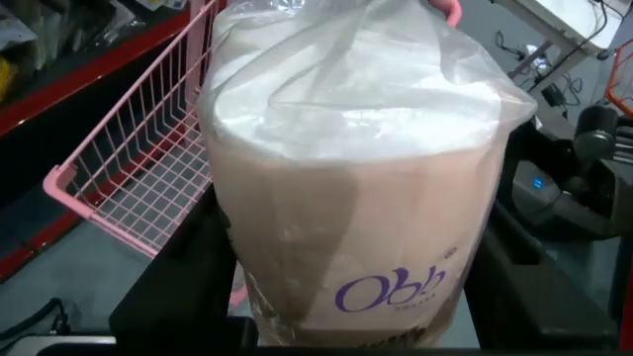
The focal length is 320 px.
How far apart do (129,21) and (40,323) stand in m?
0.841

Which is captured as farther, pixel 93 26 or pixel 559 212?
pixel 559 212

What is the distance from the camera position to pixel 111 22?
78.9 centimetres

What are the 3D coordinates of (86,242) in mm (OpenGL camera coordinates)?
(-709, -198, -1043)

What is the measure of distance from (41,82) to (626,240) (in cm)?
229.5

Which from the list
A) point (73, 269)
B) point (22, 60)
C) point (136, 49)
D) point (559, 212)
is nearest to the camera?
point (22, 60)

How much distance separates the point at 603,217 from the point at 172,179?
178.1 centimetres

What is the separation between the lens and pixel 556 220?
1.336 m

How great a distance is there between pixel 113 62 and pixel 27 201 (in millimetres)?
536

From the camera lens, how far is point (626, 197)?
1426 mm

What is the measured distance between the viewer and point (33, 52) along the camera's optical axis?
2.241ft

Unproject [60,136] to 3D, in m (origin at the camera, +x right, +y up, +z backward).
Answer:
(-0.663, 0.116, -0.875)

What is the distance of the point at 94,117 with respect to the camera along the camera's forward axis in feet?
2.979

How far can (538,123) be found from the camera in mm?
1449

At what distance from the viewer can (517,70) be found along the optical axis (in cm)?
180.1

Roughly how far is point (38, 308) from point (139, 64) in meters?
0.752

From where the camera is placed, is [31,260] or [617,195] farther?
[617,195]

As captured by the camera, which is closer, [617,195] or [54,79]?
[54,79]

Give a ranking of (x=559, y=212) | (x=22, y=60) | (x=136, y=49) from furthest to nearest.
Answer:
(x=559, y=212) → (x=136, y=49) → (x=22, y=60)

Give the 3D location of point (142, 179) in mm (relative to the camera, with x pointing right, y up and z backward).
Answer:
(-613, 3, -1203)

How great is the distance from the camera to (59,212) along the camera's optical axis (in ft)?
3.268

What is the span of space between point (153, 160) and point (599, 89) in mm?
2742

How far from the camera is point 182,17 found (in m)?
0.890
